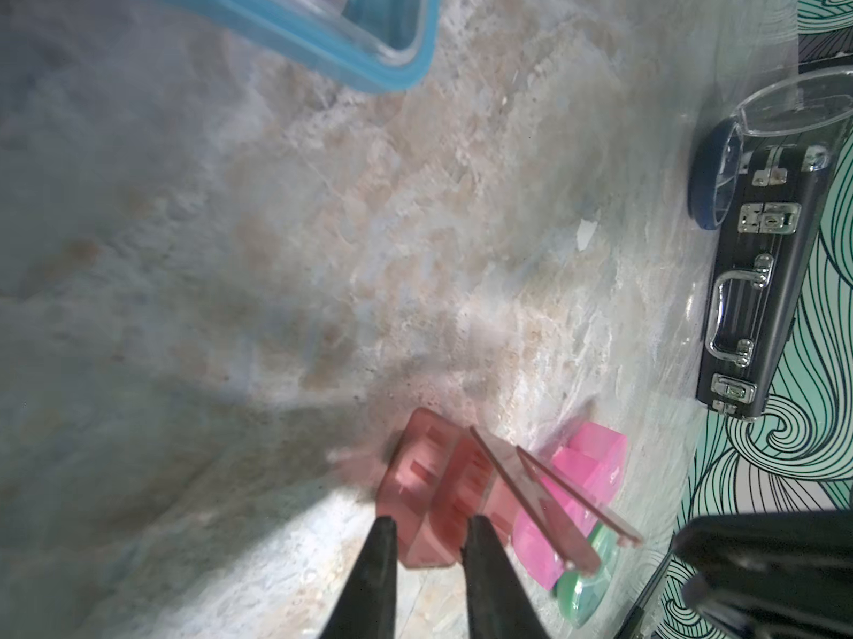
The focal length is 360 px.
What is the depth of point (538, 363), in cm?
16.9
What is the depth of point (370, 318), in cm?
9.9
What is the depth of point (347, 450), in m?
0.104
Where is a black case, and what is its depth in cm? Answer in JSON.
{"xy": [785, 174], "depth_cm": 31.1}
